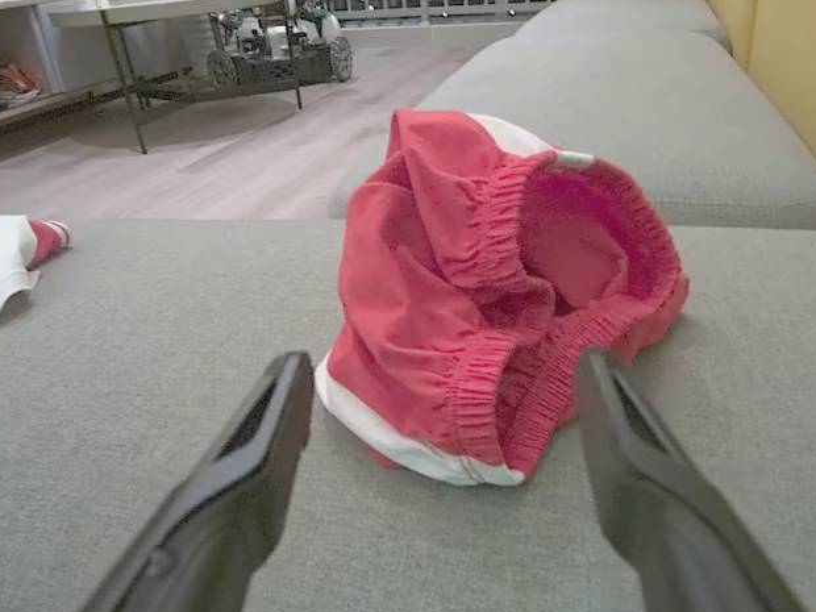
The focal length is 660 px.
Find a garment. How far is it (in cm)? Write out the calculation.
Location: (511, 269)
Opposite edges: (428, 475), (557, 150)
Size in pixels = √((557 - 428)² + (475 - 150)²) = 350 px
Physical size ≈ 13.5 cm
Distance = focal length × physical size / size in pixels = 660 × 13.5 / 350 = 25.5 cm
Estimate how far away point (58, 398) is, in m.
0.335
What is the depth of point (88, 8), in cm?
200.1
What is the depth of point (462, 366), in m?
0.238
